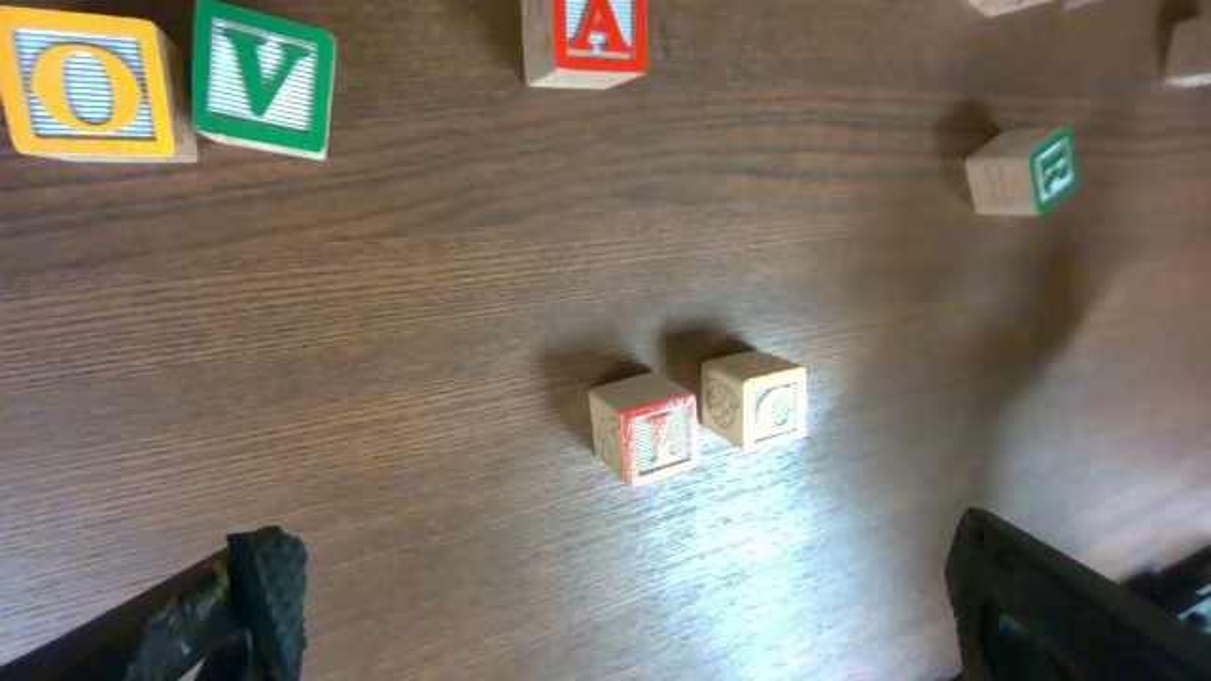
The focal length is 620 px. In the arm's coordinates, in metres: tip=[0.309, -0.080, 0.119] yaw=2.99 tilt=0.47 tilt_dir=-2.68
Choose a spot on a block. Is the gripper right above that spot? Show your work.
Block: at (262, 55)
Spot straight below the gripper: (457, 369)
Error right in the picture: about -0.050 m
Error up in the picture: about 0.090 m
Picture right, in the arm's axes = (cos(yaw), sin(yaw)) = (cos(2.99), sin(2.99)) = (-0.989, 0.151)
Picture up, in the arm's axes = (-sin(yaw), cos(yaw)) = (-0.151, -0.989)
Move = error right * picture right + error up * picture up = -0.050 * (-0.989, 0.151) + 0.090 * (-0.151, -0.989) = (0.036, -0.097) m
Target = tip + move = (0.309, -0.080) + (0.036, -0.097) = (0.345, -0.177) m
Length of the move = sqrt(0.036^2 + (-0.097)^2) = 0.103 m
Lined up (within 0.02 m)? 0.103 >= 0.02, so no
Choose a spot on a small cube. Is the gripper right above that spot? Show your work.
Small cube: at (640, 407)
Spot straight below the gripper: (457, 369)
Error right in the picture: about 0.057 m
Error up in the picture: about -0.011 m
Picture right, in the arm's axes = (cos(yaw), sin(yaw)) = (cos(2.99), sin(2.99)) = (-0.989, 0.151)
Picture up, in the arm's axes = (-sin(yaw), cos(yaw)) = (-0.151, -0.989)
Move = error right * picture right + error up * picture up = 0.057 * (-0.989, 0.151) + (-0.011) * (-0.151, -0.989) = (-0.055, 0.019) m
Target = tip + move = (0.309, -0.080) + (-0.055, 0.019) = (0.254, -0.061) m
Length of the move = sqrt((-0.055)^2 + 0.019^2) = 0.058 m
Lined up (within 0.02 m)? 0.058 >= 0.02, so no
